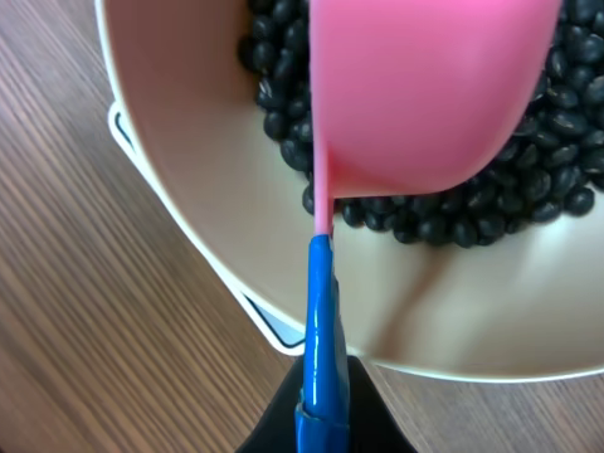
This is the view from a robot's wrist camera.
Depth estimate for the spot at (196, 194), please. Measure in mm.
117 millimeters.

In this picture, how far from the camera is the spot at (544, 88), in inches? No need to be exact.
5 inches, roughly.

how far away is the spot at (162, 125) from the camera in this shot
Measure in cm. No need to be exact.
About 11 centimeters.

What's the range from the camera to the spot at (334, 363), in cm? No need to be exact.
7 centimeters from the camera.

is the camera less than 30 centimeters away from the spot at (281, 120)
yes

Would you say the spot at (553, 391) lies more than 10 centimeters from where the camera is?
yes

